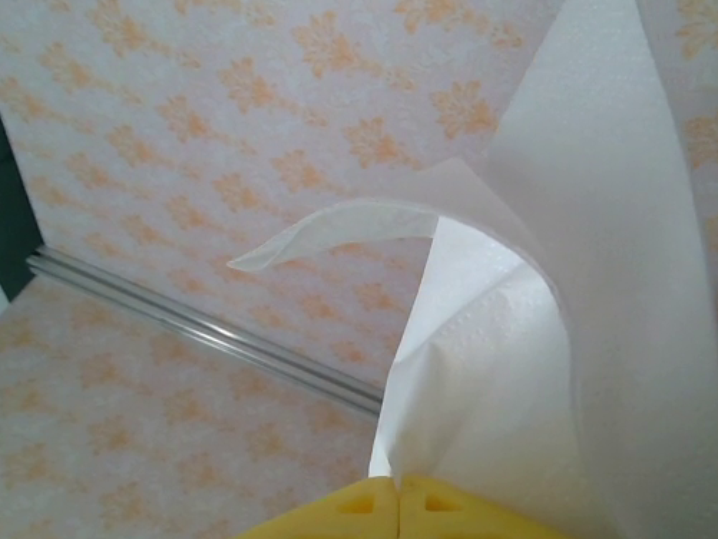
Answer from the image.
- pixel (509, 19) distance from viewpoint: 0.397 m.
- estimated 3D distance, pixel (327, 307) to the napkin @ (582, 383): 0.641 m.
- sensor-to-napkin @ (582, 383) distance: 0.097 m.
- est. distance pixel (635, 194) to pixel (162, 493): 0.747 m.
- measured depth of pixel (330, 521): 0.073 m.
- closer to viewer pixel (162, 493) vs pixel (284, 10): Pixel (284, 10).
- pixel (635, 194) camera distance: 0.097 m.
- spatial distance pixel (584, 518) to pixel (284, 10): 0.451 m.
